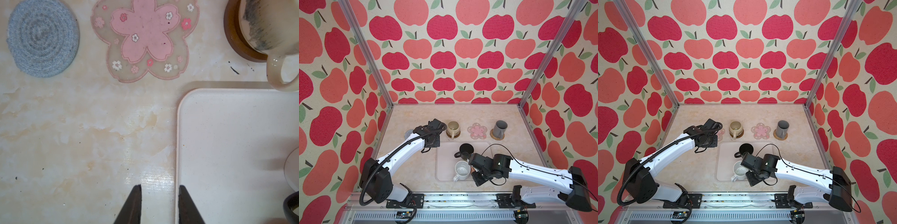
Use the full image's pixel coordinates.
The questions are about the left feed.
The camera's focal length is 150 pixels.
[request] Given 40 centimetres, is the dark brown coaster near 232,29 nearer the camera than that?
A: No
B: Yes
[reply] B
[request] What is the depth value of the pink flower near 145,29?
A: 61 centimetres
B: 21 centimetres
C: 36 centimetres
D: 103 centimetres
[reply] B
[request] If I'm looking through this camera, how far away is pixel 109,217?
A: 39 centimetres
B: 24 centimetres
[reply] B
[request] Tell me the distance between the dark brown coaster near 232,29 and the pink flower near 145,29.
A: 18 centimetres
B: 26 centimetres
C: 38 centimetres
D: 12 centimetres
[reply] D
